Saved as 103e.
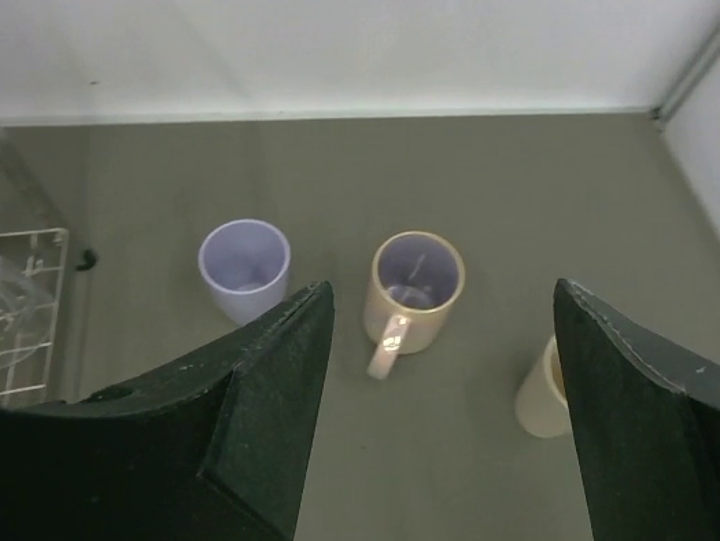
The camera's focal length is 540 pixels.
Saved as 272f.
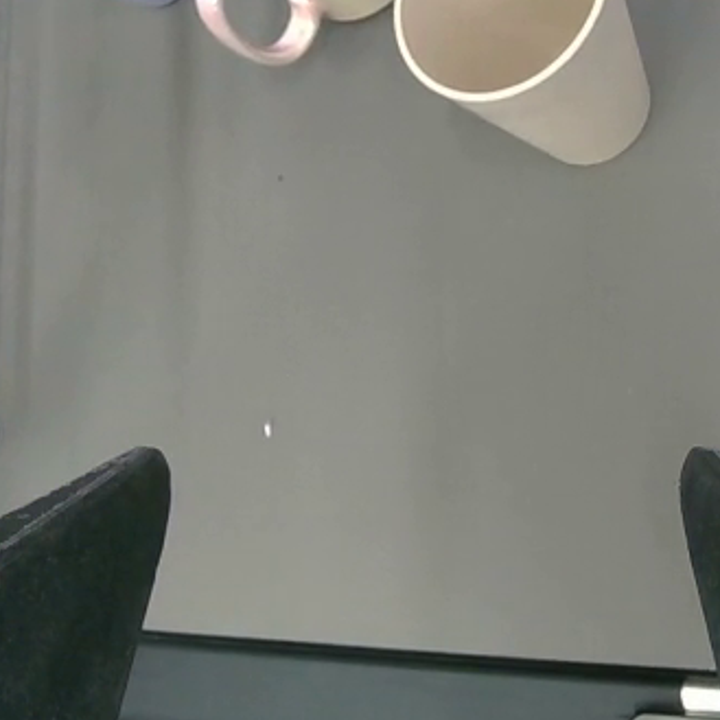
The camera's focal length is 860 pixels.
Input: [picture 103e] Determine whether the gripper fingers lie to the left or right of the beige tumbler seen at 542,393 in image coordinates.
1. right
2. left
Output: 2.
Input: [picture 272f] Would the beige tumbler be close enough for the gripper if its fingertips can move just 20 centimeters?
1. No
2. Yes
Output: 1.
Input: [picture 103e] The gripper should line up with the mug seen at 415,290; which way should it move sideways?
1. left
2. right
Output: 1.
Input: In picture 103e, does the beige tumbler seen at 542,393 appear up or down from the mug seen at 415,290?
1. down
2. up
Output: 1.
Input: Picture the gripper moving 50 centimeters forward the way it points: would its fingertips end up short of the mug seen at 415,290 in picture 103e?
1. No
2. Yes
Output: 1.
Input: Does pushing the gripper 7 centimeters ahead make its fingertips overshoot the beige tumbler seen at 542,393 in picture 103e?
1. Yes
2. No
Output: 2.
